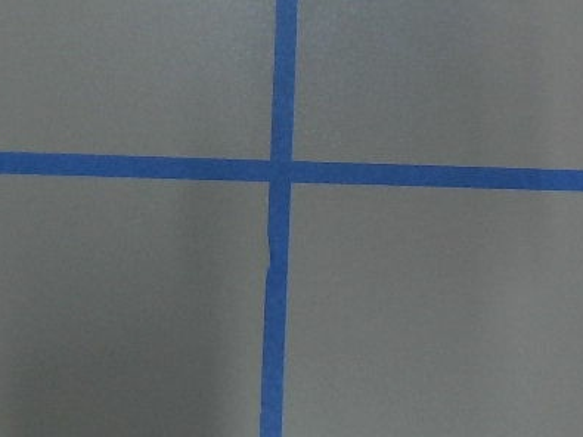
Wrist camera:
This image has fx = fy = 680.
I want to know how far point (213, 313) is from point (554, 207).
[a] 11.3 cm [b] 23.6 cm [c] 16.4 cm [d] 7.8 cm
[c] 16.4 cm
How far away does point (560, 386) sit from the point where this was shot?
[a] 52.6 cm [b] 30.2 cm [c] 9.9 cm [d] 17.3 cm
[b] 30.2 cm
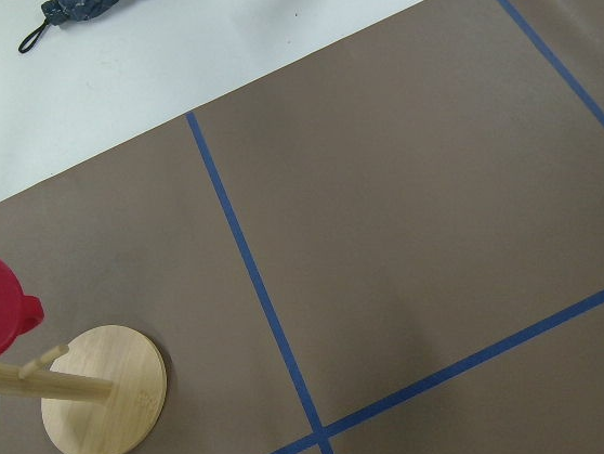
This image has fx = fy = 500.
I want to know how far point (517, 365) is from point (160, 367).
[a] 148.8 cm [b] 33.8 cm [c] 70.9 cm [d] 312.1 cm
[b] 33.8 cm
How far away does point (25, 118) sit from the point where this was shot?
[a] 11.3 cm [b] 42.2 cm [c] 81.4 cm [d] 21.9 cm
[c] 81.4 cm
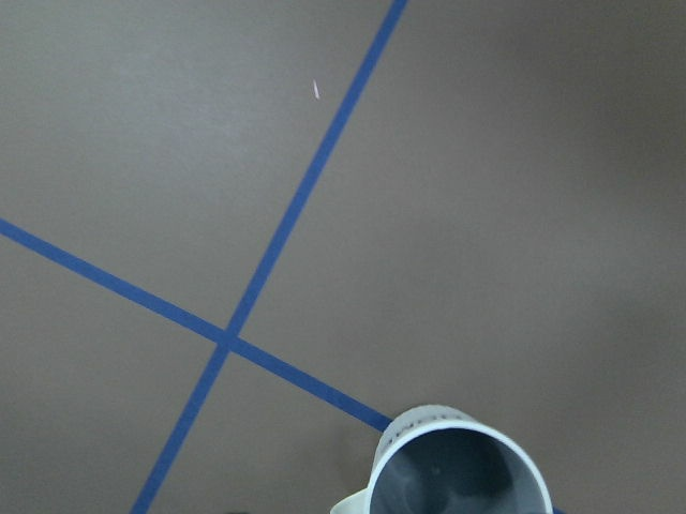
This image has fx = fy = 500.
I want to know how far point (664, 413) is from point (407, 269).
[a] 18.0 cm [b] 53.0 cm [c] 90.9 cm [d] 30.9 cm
[a] 18.0 cm
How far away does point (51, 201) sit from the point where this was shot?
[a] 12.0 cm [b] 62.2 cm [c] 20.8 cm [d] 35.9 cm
[d] 35.9 cm
